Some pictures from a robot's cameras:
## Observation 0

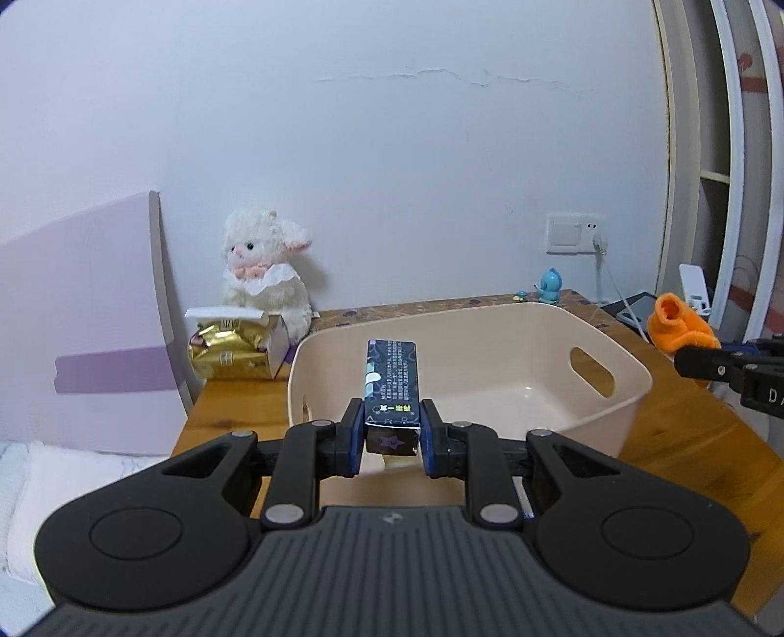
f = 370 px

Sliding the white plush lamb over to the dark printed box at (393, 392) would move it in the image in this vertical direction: down.
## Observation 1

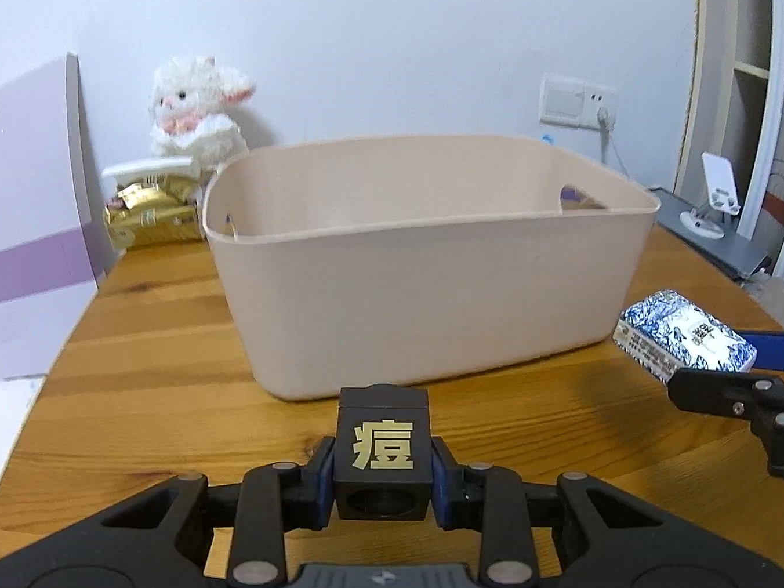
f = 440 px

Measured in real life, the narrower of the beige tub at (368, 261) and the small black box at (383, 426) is the small black box.
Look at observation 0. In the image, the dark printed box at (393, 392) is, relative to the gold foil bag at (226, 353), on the right.
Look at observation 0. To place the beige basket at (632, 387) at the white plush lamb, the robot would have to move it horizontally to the left in the image.
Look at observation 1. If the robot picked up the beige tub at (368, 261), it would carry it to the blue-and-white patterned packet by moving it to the right in the frame.
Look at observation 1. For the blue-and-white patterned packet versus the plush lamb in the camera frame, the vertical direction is down.
